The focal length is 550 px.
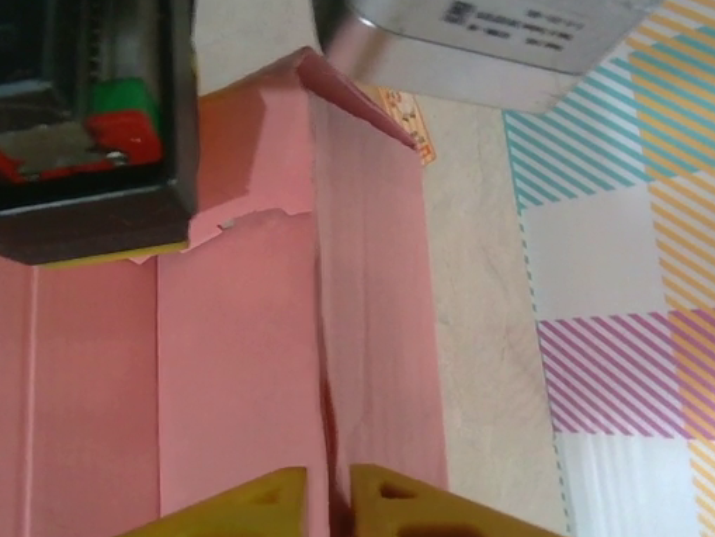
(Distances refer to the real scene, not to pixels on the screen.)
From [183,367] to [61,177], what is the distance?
11.3 cm

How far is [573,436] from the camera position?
16.71 inches

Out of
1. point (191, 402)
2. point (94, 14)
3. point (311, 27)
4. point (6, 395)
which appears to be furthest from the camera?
point (311, 27)

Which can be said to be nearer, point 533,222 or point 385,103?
point 385,103

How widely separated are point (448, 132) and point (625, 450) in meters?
0.259

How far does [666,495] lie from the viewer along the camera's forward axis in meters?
0.388

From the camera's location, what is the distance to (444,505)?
0.075 metres

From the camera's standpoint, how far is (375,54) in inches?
2.92

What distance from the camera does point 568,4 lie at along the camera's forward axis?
0.069 metres

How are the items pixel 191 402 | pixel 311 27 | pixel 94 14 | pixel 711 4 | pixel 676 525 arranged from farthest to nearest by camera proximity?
pixel 676 525
pixel 711 4
pixel 311 27
pixel 191 402
pixel 94 14

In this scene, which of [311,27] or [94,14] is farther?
[311,27]

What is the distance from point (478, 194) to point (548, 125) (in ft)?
0.310

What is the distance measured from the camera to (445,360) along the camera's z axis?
313mm

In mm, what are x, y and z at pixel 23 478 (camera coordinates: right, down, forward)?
(-88, 55, 137)

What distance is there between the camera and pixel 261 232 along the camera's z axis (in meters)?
0.145

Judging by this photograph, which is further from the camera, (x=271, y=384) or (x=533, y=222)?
(x=533, y=222)

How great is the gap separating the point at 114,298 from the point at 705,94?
36.4 centimetres

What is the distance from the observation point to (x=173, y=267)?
16.7cm

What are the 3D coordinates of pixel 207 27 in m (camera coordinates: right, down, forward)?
(-0.059, -0.094, 0.214)

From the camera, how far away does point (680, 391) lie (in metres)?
0.378

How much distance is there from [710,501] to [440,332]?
229 millimetres

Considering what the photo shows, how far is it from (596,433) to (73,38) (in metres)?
0.438

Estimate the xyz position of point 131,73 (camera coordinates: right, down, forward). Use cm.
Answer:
(-2.4, -2.0, 5.7)
